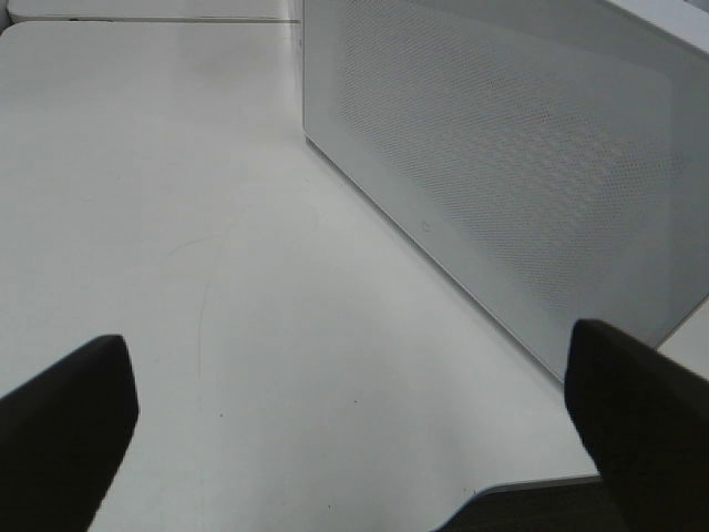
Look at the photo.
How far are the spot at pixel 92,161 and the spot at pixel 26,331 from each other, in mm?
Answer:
approx. 180 mm
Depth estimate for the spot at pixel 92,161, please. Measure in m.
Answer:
approx. 0.509 m
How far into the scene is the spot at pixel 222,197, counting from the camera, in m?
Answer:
approx. 0.489 m
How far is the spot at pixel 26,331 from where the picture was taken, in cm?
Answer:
approx. 39.4 cm
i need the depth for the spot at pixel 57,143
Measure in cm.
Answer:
approx. 52.1 cm
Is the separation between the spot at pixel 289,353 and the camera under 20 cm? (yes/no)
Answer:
no
